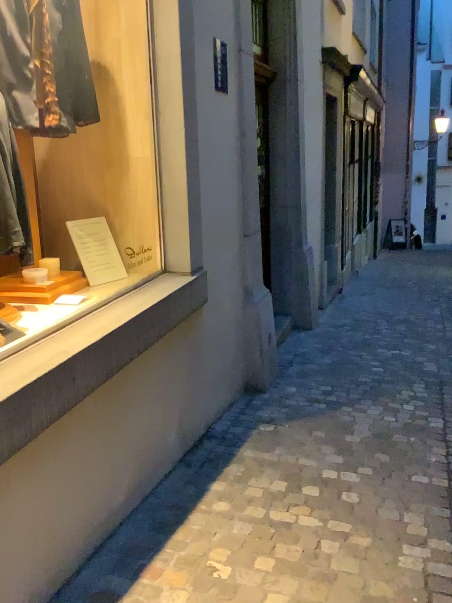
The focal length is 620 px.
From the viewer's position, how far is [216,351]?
3.63 meters

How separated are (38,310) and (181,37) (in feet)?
5.24

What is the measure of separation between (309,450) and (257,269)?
1.54 meters

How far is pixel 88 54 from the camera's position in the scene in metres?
2.96

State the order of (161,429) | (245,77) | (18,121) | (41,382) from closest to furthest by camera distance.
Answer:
(41,382)
(18,121)
(161,429)
(245,77)

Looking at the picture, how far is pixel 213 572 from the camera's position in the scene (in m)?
2.23

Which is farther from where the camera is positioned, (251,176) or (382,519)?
(251,176)

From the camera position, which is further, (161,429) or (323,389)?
(323,389)

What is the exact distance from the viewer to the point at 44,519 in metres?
1.98

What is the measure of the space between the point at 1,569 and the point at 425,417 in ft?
9.25

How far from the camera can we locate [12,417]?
5.78ft

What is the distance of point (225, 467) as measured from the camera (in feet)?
10.1

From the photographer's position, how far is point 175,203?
308 centimetres

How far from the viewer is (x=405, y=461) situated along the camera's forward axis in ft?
10.6

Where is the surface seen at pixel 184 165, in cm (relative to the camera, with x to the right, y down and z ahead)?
(-21, -69, 308)

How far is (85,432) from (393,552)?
1259mm

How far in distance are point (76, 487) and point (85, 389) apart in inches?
14.0

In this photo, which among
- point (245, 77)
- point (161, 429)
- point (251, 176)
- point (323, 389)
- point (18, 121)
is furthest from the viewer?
point (323, 389)

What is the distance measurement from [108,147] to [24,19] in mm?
775

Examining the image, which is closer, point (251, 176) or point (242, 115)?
point (242, 115)

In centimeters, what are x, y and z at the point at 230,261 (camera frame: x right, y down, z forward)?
(3, -25, 383)

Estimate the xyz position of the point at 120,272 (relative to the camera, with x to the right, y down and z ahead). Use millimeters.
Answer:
(-537, -148, 3142)

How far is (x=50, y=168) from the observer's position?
2972 mm
